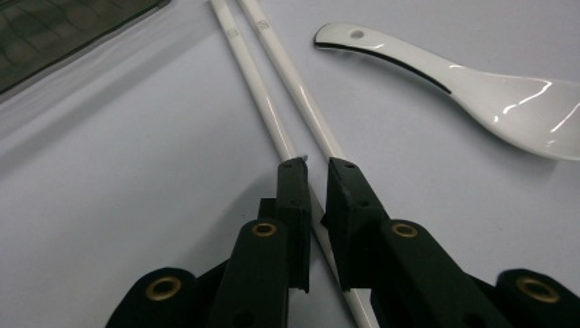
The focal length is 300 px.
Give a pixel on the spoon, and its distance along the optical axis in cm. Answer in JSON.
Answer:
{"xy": [478, 82], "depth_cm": 13.5}

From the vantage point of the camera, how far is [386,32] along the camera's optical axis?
0.516 ft

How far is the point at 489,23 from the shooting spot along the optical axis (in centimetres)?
16.6

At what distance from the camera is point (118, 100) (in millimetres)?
128

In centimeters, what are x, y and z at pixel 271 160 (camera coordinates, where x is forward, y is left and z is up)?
(12.3, 0.8, 0.2)

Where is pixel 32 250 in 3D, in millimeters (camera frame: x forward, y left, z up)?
(102, 89, -30)

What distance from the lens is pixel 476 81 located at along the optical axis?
0.444ft

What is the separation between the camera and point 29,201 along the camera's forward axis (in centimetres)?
10.8

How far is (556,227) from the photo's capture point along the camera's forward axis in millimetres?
121

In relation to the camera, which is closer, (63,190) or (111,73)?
(63,190)

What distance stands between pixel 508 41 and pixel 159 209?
0.196 meters

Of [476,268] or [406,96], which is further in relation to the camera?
[406,96]

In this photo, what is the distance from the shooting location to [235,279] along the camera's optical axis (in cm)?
5.2

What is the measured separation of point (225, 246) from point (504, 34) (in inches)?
7.25

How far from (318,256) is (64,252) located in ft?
0.288

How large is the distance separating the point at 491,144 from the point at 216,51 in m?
0.136

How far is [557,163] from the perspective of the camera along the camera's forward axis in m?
0.134
